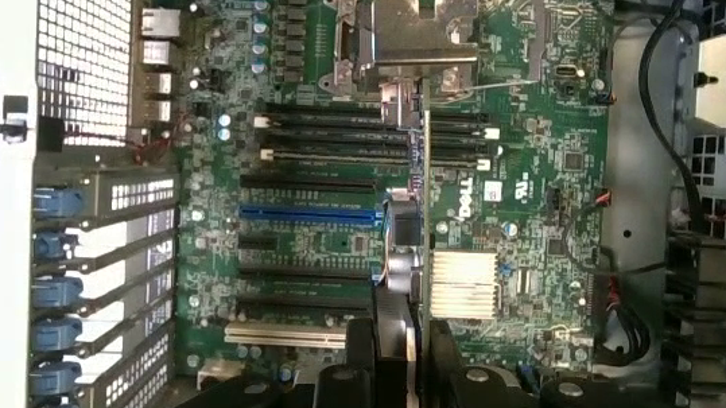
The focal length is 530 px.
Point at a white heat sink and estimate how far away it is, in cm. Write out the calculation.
Location: (468, 286)
Opposite edges: (464, 318), (466, 252)
Span in pixels = sqrt((466 - 464)**2 + (318 - 252)**2) = 66 px
Physical span ~ 4.4 cm
Distance = focal length * physical span / span in pixels = 530 * 4.4 / 66 = 35.3 cm
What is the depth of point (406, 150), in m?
0.35
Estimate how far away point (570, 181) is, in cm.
35.1
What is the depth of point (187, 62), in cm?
35.3
